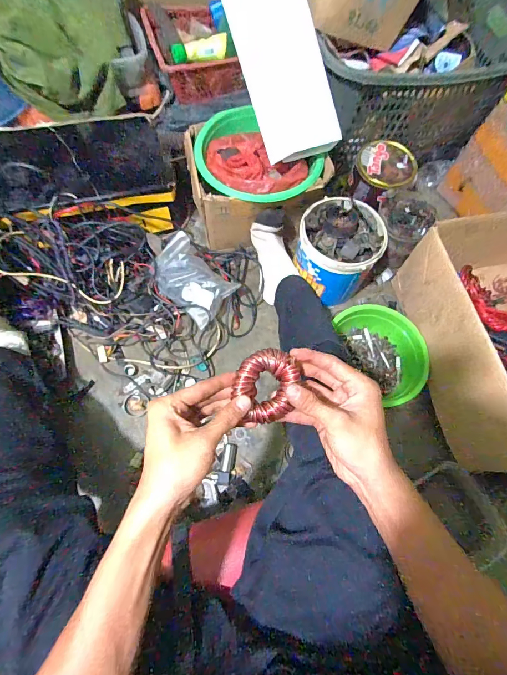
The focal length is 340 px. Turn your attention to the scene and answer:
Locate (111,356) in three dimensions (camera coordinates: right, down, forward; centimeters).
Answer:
(-32.5, 4.4, 77.3)

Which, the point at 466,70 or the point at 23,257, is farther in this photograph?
the point at 466,70

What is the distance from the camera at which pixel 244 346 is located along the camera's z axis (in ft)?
2.64

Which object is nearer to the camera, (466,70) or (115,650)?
(115,650)

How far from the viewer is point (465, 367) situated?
64.3 cm

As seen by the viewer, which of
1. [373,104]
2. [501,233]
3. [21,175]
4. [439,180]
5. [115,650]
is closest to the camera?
[115,650]

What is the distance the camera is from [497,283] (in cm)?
86.2

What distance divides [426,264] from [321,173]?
301mm

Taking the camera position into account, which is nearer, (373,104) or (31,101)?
(31,101)

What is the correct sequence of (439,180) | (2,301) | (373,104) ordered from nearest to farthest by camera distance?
(2,301) < (373,104) < (439,180)

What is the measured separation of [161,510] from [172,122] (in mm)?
798

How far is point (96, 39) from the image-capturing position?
0.76m

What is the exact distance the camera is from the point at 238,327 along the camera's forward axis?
815 millimetres

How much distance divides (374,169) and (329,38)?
11.09 inches

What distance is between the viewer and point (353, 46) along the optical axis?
72.8 centimetres

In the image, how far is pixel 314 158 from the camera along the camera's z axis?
29.44 inches

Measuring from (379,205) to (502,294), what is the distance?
38.5 cm

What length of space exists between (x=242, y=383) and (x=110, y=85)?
2.388ft

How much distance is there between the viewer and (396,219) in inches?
31.74

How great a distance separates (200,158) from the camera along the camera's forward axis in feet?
2.37

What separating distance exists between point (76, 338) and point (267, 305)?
45.1 cm

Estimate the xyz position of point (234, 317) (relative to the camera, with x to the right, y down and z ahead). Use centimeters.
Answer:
(-4.7, -4.8, 82.0)

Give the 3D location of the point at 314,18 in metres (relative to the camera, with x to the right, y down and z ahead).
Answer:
(0.124, -0.646, 0.682)
